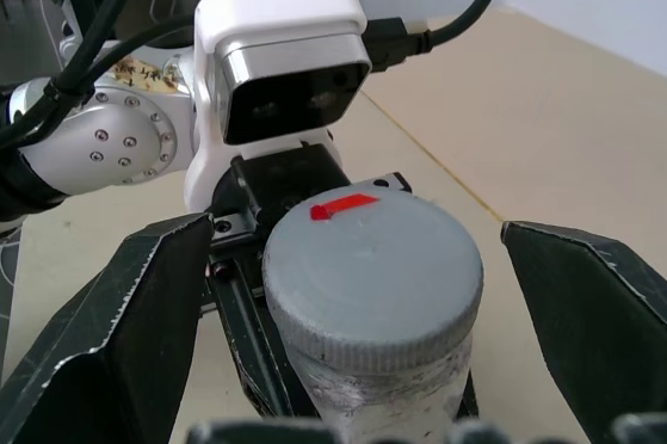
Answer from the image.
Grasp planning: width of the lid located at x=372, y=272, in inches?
1.8 in
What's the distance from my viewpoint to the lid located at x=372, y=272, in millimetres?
Somewhere near 98 mm.
